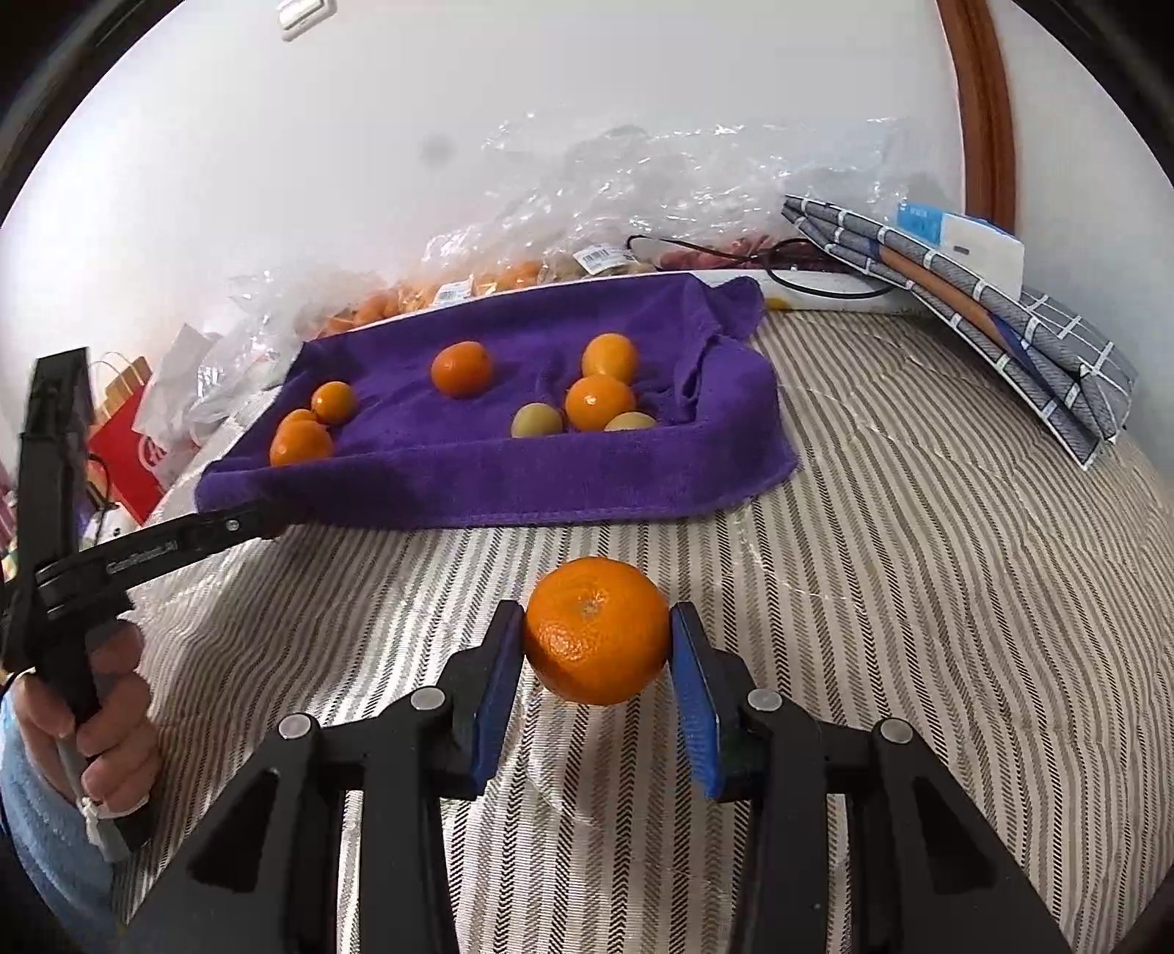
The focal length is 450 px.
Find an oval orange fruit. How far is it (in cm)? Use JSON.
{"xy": [596, 617], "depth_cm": 10.5}
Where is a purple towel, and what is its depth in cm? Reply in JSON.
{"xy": [417, 459], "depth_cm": 18.6}
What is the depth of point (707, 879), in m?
0.08
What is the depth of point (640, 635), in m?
0.10
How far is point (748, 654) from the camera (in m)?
0.13
